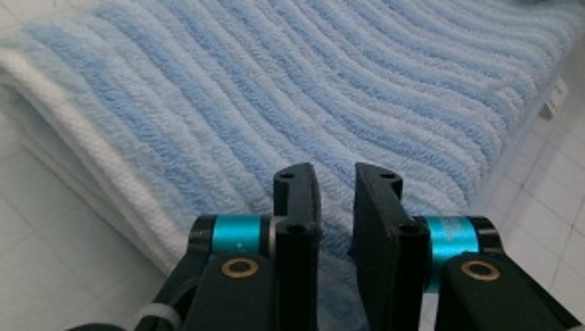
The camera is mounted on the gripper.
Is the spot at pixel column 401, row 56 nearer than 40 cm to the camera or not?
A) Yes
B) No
A)
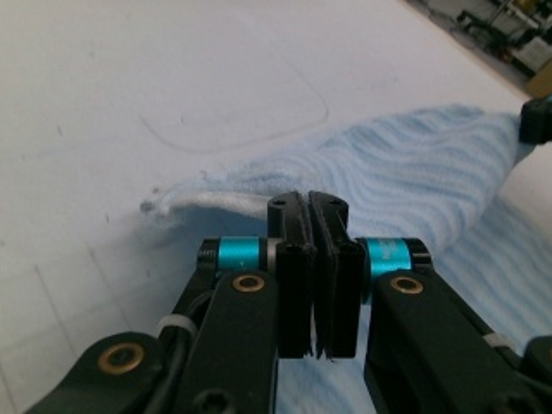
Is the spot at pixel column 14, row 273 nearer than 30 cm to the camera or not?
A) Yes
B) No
A)
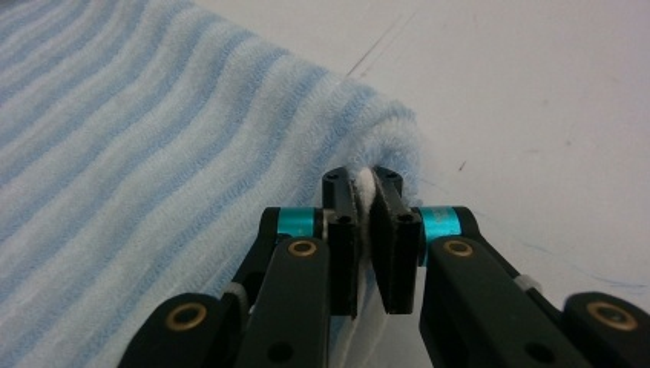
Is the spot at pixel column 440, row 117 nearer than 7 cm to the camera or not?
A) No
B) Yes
A)
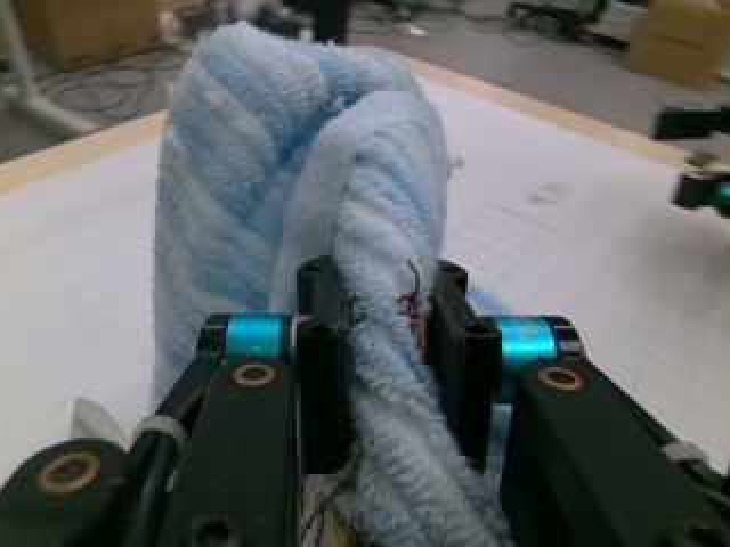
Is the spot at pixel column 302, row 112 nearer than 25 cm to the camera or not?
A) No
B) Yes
B)
